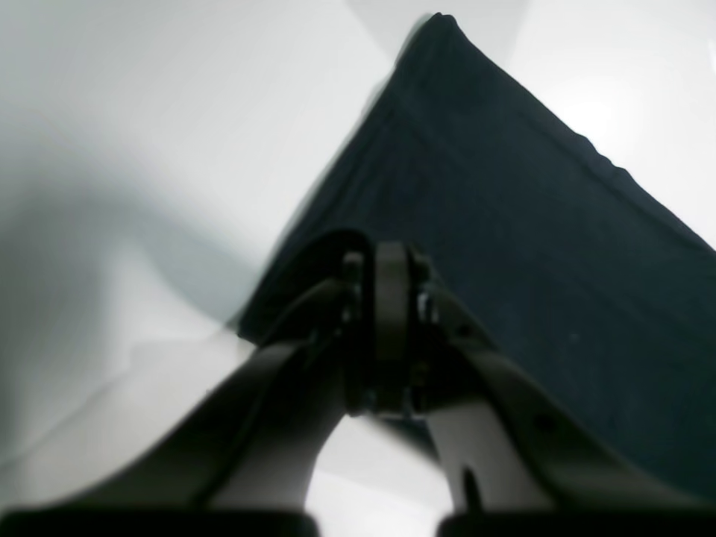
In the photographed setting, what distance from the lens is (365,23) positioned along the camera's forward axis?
32.1 cm

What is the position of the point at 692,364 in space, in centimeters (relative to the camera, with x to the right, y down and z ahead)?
(26.6, 7.6, 30.4)

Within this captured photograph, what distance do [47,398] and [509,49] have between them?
43.1 cm

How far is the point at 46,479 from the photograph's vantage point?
0.152 metres

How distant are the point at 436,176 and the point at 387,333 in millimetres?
201

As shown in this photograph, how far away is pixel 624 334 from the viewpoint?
28.5 centimetres

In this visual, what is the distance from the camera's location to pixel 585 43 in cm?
44.5

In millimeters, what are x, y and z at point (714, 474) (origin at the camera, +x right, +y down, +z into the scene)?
(255, 148, 270)

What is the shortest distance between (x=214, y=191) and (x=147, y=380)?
100 mm

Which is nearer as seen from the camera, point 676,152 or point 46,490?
point 46,490

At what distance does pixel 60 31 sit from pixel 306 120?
0.138 meters

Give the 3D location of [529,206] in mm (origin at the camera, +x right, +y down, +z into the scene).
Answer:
(129, -47, 299)

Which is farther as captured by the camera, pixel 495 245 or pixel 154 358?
pixel 495 245

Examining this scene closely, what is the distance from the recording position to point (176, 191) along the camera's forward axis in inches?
8.41

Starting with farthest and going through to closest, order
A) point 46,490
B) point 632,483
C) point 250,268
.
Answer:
point 250,268 → point 46,490 → point 632,483

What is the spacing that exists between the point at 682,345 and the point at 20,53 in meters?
0.475

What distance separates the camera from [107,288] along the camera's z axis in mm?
185

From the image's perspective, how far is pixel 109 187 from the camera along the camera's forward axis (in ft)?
0.667

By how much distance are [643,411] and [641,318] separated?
0.072 meters

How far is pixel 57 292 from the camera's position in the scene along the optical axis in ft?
0.586

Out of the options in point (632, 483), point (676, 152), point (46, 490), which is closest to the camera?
point (632, 483)

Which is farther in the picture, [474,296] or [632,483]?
[474,296]

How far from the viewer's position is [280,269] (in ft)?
0.698
